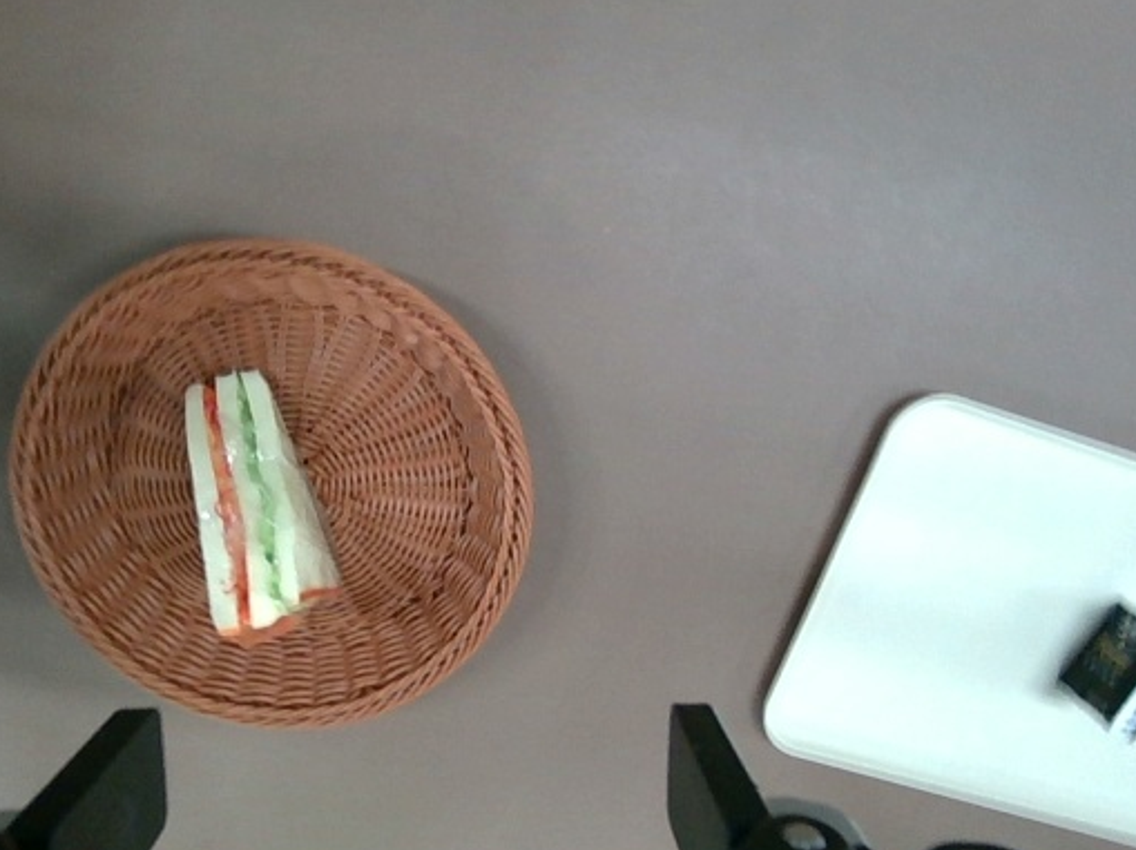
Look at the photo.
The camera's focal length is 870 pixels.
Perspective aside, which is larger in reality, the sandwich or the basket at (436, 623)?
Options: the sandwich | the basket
the basket
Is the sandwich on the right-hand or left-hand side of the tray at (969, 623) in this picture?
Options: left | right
left
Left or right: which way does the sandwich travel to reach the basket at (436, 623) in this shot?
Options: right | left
right
